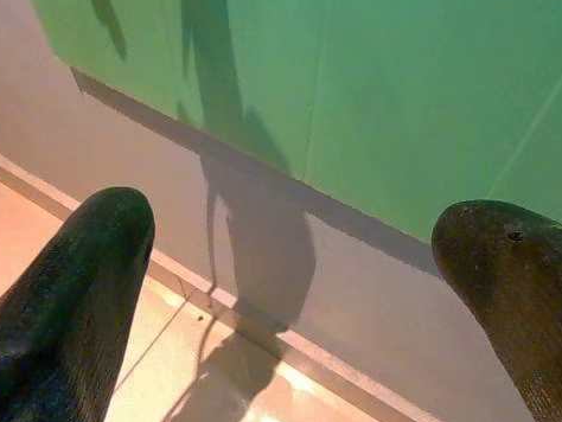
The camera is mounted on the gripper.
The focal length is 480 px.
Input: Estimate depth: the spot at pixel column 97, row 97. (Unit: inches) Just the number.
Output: 19.1
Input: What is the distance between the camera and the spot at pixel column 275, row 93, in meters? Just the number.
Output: 0.314
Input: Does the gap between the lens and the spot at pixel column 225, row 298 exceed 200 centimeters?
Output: no
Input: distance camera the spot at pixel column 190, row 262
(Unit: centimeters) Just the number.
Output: 73.4
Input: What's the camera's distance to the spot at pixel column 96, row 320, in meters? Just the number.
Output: 0.071
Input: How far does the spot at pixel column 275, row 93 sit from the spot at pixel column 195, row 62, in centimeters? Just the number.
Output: 7.0
